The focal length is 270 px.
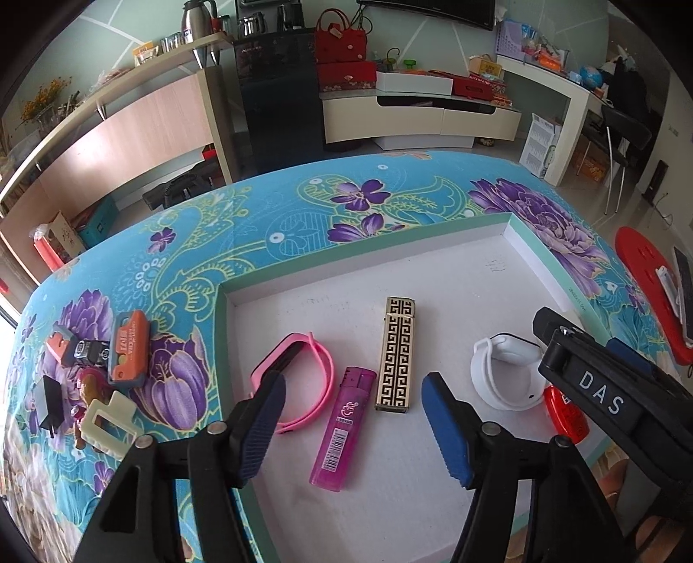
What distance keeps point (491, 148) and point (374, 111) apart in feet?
3.10

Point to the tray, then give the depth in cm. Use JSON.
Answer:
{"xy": [511, 269], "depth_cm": 22.4}

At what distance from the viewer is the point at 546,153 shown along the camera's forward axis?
42.37 inches

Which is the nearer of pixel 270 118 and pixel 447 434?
pixel 447 434

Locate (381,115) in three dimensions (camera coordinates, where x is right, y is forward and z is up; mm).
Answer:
(141, 1023, 902)

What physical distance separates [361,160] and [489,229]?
0.20 meters

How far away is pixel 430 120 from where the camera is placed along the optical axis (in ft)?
3.60

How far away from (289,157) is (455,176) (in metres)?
0.99

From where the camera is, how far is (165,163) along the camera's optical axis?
42.11 inches

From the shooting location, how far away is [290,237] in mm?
250

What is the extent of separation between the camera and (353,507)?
0.12 meters

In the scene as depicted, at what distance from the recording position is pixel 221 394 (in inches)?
5.56

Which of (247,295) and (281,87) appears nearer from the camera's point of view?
(247,295)

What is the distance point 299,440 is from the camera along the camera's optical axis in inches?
5.90

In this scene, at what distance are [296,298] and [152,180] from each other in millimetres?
1606

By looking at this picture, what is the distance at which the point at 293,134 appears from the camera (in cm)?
97.4

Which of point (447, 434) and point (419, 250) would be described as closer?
point (447, 434)

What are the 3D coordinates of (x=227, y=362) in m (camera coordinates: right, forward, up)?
(-0.085, 0.165, -0.039)
